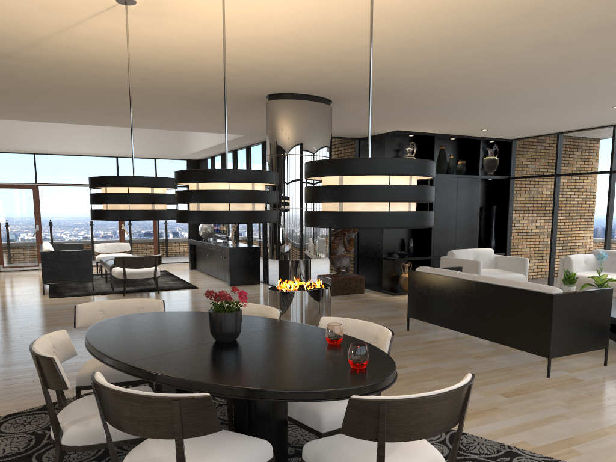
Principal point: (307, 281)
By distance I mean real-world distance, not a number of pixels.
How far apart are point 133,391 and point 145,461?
432 mm

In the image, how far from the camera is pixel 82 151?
40.5 feet

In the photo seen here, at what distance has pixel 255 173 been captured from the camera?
2581mm

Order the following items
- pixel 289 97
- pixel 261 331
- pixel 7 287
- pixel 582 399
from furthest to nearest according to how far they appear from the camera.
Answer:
pixel 7 287 > pixel 289 97 > pixel 582 399 > pixel 261 331

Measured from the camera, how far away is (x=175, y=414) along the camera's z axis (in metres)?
1.98

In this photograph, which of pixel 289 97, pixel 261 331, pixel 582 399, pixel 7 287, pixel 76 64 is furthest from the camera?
pixel 7 287

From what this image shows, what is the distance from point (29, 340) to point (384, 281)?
563cm

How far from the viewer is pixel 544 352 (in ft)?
15.5

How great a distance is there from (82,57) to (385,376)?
3.84 metres

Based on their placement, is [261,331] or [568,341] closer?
[261,331]

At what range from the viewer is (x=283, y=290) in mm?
6274

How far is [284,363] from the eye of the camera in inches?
98.6

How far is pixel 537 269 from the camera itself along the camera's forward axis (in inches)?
376

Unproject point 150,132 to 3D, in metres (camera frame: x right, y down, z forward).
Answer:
(-3.84, -3.66, 12.96)

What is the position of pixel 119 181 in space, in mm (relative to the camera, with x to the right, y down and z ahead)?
(-1103, -588, 3106)

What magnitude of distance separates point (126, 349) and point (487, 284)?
3.72 metres

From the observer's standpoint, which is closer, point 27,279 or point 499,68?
point 499,68

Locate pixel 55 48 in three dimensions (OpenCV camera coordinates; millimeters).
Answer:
(-1995, -1842, 4189)

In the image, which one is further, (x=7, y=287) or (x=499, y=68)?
(x=7, y=287)

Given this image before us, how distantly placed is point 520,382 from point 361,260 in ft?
18.0

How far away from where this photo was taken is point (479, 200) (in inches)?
379

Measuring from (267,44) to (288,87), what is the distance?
1.48m

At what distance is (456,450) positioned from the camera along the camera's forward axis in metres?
2.20
